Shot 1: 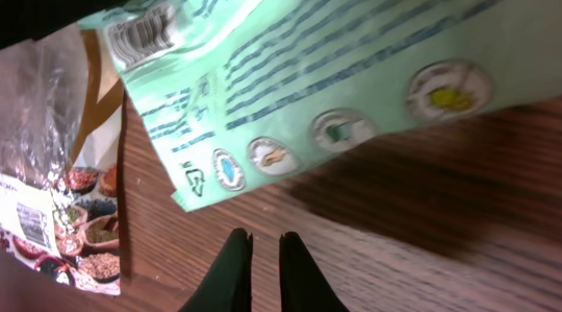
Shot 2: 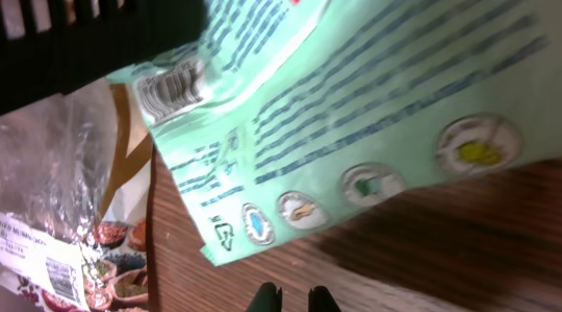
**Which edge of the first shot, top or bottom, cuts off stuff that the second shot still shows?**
Top.

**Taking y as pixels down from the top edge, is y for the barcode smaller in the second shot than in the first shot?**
No.

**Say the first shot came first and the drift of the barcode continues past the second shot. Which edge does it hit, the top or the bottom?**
The bottom.

